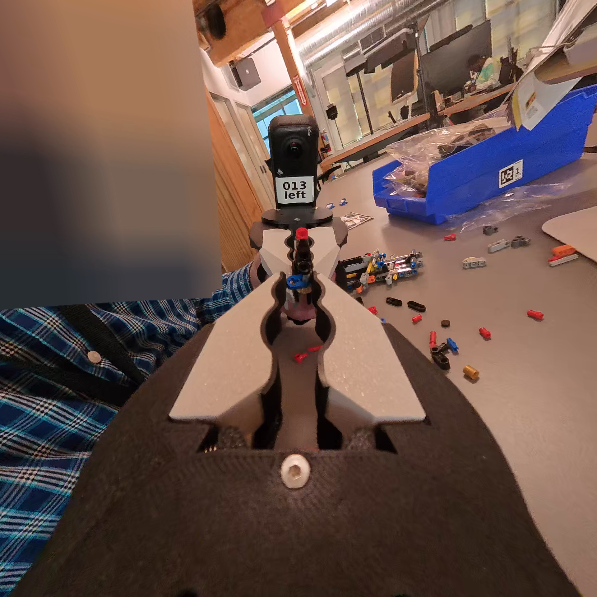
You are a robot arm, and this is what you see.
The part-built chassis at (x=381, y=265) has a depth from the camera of 360mm.
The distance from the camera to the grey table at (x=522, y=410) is 162mm.
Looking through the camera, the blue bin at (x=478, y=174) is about 402mm away.
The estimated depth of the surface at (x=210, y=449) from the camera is 60mm.
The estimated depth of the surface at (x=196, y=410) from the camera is 64mm.
